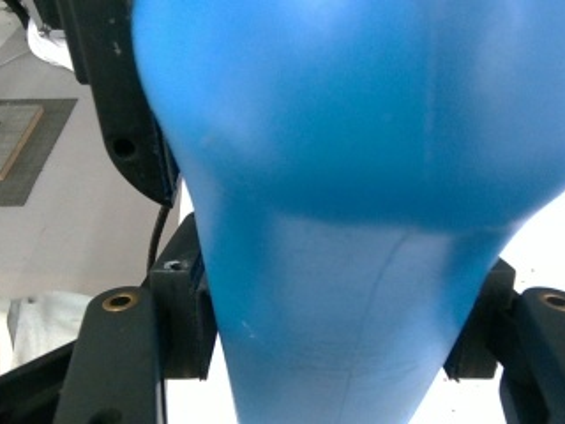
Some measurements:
Query: Estimate how far from the lens point <18, 66> is. [m]
Result: 1.73 metres
Query: Could you estimate how far the bottle near <382, 133> is from the camera? [m]
Result: 0.04 metres
Query: i need the depth for point <71, 94>
[m]
Result: 1.60 metres
